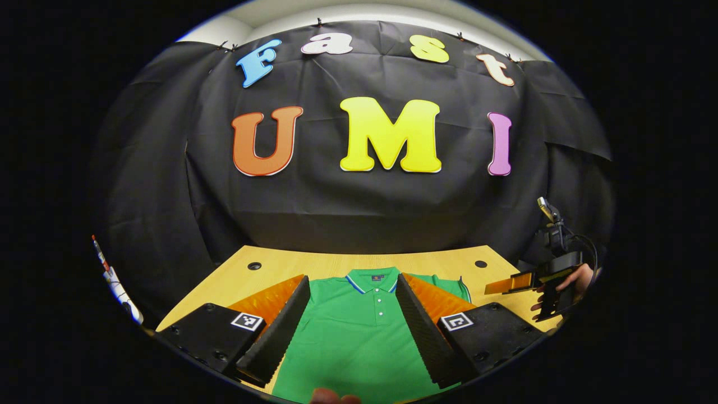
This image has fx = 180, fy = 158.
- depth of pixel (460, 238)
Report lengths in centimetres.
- 62.5 centimetres or so.
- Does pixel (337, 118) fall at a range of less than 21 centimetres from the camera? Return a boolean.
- False
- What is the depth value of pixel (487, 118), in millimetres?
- Roughly 476 millimetres from the viewpoint.
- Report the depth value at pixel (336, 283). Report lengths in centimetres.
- It's 45.4 centimetres away.
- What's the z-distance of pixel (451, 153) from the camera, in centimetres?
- Roughly 53.1 centimetres.
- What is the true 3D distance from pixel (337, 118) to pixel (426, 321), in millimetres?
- My estimate is 614 millimetres.
